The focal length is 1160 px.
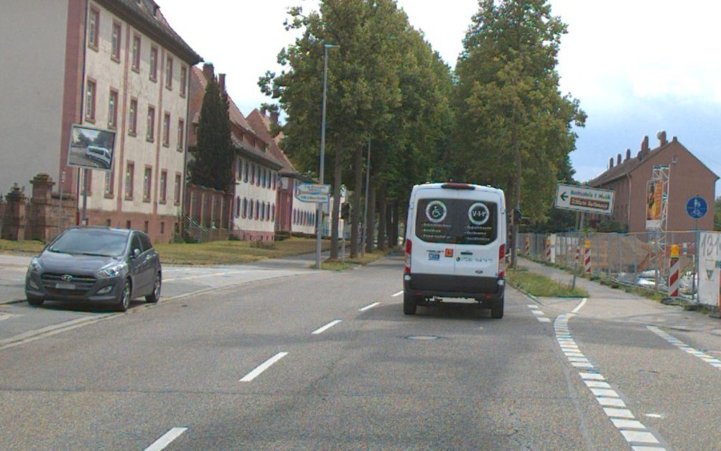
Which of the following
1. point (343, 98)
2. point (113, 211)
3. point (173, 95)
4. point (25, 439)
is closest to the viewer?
point (25, 439)

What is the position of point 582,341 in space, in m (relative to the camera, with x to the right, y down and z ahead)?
(3.41, 1.71, 17.66)

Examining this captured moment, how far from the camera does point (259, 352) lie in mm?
14980

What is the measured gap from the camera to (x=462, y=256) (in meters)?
21.7

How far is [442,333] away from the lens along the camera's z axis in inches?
720

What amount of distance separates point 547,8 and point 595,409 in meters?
59.0

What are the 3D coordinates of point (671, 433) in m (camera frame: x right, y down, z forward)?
(2.52, 1.61, 9.22)

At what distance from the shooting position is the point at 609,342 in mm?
18085

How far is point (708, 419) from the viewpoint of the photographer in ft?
33.5

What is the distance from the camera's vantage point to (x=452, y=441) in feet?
28.0

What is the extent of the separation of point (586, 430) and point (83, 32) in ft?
162

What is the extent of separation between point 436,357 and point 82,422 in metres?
6.08

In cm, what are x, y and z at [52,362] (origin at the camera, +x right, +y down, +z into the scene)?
(-355, 151, 1369)

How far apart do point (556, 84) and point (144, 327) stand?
180 ft

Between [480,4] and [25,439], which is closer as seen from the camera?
[25,439]

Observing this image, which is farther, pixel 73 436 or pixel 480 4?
pixel 480 4

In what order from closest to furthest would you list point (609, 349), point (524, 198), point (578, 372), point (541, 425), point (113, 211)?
point (541, 425)
point (578, 372)
point (609, 349)
point (113, 211)
point (524, 198)

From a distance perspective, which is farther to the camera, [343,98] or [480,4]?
[480,4]

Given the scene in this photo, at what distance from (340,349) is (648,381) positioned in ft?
14.5

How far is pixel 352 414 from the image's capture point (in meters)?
10.00

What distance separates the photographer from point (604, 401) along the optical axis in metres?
11.0

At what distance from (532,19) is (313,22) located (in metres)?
19.1

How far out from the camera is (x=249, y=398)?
10.7 m
